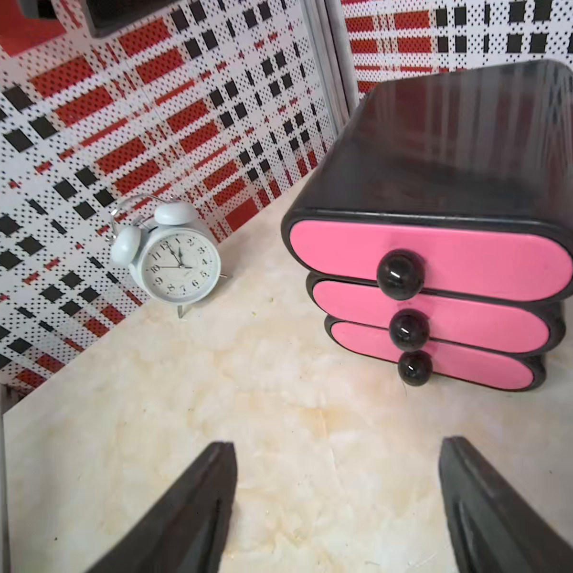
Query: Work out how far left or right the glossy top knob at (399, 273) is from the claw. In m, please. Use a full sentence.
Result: The left-right offset of the glossy top knob at (399, 273) with respect to the end effector is 0.040 metres right.
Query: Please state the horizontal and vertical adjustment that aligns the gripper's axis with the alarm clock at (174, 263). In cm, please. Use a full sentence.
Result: In gripper coordinates, pointing the fingers straight at the alarm clock at (174, 263) calls for a shift of 21.6 centimetres left and 8.4 centimetres down.
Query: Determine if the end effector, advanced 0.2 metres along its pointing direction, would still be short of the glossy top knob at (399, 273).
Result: no
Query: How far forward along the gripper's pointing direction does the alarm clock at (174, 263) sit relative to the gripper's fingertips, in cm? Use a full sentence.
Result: The along-axis distance from the fingertips to the alarm clock at (174, 263) works out to 33.1 centimetres.
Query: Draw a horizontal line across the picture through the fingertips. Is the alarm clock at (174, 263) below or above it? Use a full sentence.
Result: In the picture, the alarm clock at (174, 263) is above the fingertips.
